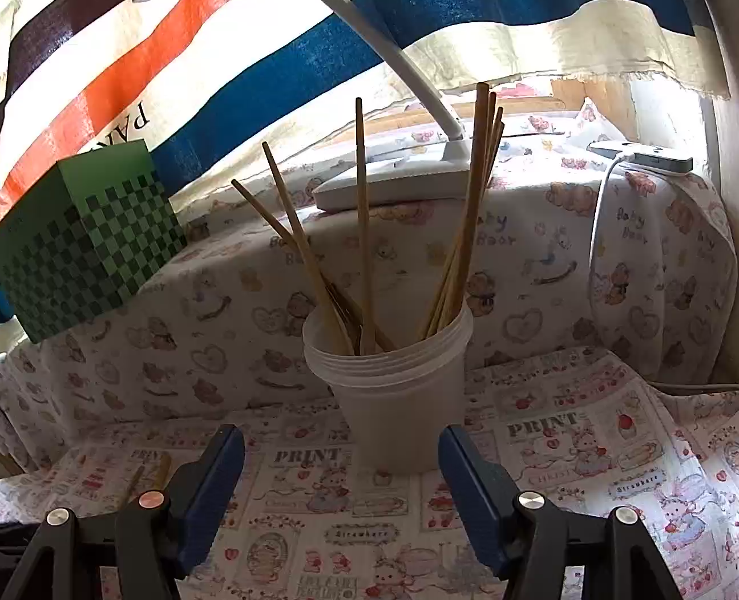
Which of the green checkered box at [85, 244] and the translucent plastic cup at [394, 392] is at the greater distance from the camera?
the green checkered box
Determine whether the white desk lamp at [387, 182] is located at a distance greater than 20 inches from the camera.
no
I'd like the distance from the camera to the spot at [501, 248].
9.1 inches
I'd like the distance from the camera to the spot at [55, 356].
10.8 inches
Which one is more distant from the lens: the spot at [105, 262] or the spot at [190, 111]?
the spot at [190, 111]
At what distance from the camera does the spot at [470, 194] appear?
7.1 inches
